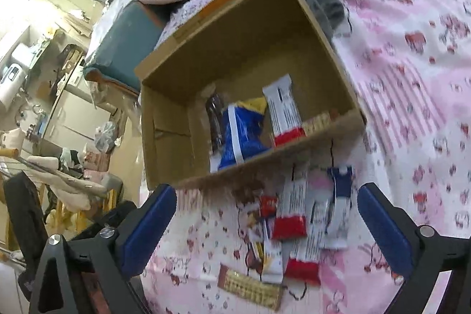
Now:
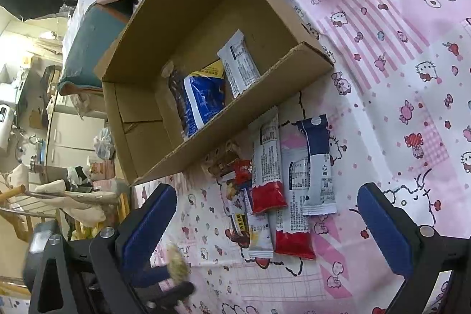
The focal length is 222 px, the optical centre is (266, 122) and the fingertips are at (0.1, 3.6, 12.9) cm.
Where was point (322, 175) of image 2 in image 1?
[342, 216]
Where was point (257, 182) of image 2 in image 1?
[283, 213]
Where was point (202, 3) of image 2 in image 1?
[258, 39]
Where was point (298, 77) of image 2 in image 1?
[339, 132]
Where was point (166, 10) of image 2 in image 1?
[225, 38]
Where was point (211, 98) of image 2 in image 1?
[251, 131]
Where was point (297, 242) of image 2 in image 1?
[307, 269]
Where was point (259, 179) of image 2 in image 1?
[286, 211]
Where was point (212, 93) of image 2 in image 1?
[252, 126]
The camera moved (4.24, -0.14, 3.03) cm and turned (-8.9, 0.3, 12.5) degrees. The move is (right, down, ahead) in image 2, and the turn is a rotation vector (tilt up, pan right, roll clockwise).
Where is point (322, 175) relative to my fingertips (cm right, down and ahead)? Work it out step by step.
Match in image 1: (342, 216)
Lens distortion: too large to triangulate
Depth by eye ≈ 18.2 cm
Right of the camera ≈ 4.8 cm
Down from the camera ≈ 4.5 cm
Offset = (right, down, depth) − fingertips = (4.8, 4.5, 18.2) − (0.1, 3.6, 12.9) = (4.7, 0.9, 5.3) cm
Between the fingers? no
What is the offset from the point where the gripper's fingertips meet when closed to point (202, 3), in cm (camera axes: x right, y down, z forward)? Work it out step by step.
Match in image 1: (258, 39)
Lens distortion: too large to triangulate
Depth by eye ≈ 26.1 cm
Right of the camera ≈ -8.8 cm
Down from the camera ≈ -16.2 cm
Offset = (right, down, depth) − fingertips = (-8.8, -16.2, 26.1) − (0.1, 3.6, 12.9) = (-8.9, -19.8, 13.2) cm
Between the fingers? no
